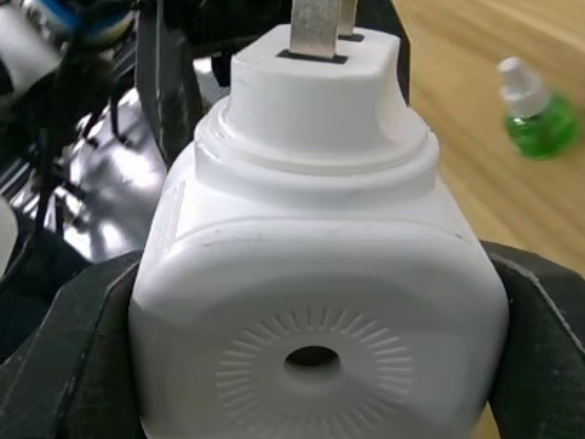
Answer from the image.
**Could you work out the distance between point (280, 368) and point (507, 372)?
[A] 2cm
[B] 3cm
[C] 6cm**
[B] 3cm

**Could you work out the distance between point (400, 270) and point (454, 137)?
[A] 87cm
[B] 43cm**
[B] 43cm

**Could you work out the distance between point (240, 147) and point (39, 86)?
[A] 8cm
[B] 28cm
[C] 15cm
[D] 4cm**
[B] 28cm

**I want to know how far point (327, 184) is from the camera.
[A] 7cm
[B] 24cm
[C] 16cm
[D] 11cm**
[A] 7cm

